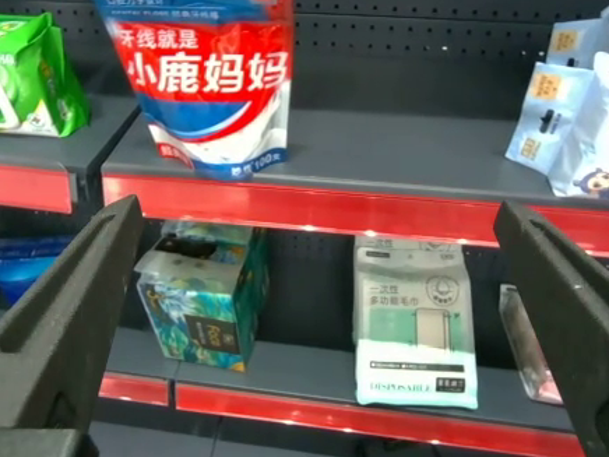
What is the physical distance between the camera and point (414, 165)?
44.3 centimetres

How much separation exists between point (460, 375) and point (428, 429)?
0.307ft

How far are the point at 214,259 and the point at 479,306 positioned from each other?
48.1 cm

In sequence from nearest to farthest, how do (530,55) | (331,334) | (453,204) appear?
(453,204), (530,55), (331,334)

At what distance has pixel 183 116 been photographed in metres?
0.392

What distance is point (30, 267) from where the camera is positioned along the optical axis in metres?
0.685

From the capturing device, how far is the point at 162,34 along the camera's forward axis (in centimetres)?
35.9

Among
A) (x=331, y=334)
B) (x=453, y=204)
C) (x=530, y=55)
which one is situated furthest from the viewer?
(x=331, y=334)

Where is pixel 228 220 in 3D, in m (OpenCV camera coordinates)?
(-0.072, -0.007, 0.434)

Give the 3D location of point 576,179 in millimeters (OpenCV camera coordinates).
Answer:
(231, -41, 399)

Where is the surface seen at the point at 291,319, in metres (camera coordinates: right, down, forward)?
(-0.022, 0.157, 0.784)

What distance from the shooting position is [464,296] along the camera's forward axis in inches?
28.06

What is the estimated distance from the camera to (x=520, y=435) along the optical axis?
0.670 m

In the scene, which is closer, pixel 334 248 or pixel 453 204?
pixel 453 204

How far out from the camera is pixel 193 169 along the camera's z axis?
1.403 feet

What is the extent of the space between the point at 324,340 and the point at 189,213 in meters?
0.406

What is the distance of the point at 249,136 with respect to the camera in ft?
1.321

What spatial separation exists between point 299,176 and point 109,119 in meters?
0.233

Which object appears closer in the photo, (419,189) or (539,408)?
(419,189)

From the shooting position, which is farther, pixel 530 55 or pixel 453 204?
pixel 530 55

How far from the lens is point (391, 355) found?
2.220 feet

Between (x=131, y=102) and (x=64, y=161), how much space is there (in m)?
0.127

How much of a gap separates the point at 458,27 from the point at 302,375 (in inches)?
21.16
